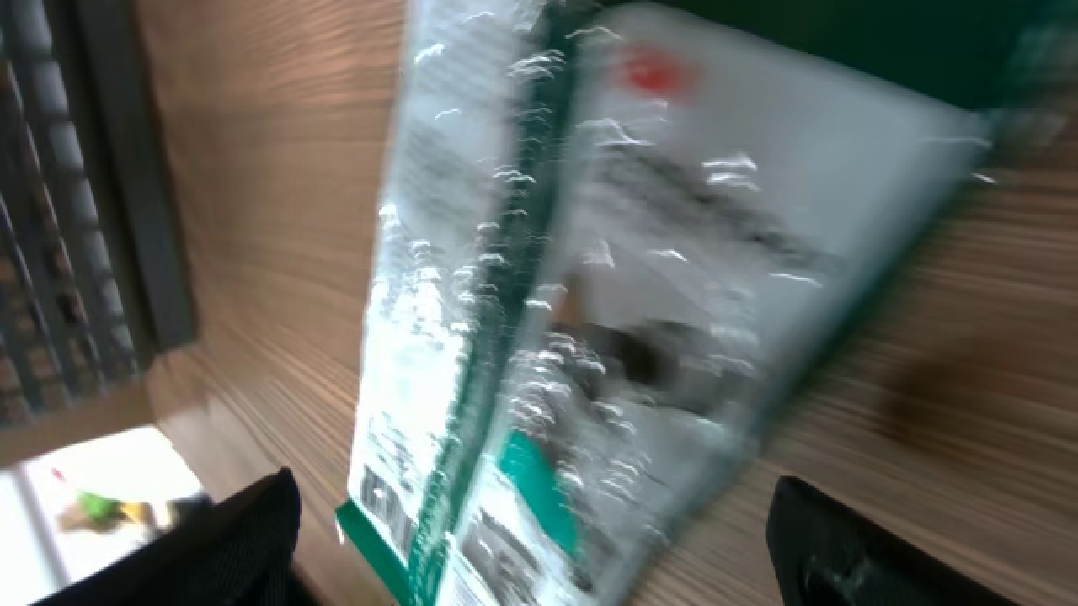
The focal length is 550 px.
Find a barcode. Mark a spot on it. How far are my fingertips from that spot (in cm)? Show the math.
Where the fingertips would meet: at (532, 502), depth ≈ 9.5 cm
Barcode: at (379, 499), depth ≈ 27.0 cm
Forward = object depth - fingertip depth = 27.0 - 9.5 = 17.5 cm
Right of the fingertips ≈ -7.6 cm
Down from the fingertips ≈ 6.3 cm
Distance = sqrt(forward^2 + right^2 + down^2) = sqrt(17.5^2 + (-7.6)^2 + 6.3^2) = 20.1 cm
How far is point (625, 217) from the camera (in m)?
0.128
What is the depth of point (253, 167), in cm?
27.6
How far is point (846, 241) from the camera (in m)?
0.097
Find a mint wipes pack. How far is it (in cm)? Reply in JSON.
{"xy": [679, 165], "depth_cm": 11.5}
